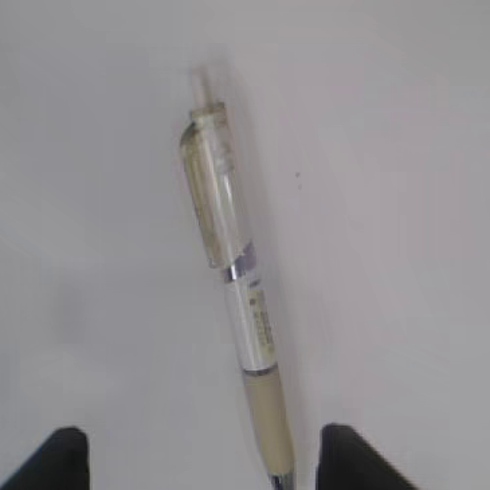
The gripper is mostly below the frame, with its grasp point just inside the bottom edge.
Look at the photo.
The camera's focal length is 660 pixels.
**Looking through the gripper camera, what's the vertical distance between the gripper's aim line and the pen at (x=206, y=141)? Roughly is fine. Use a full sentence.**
The tool-frame vertical offset from the gripper line to the pen comes out to 5 cm up.

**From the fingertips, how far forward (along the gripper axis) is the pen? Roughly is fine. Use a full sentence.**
Moving straight along its axis, the tool tip reaches the level of the pen after 10 cm.

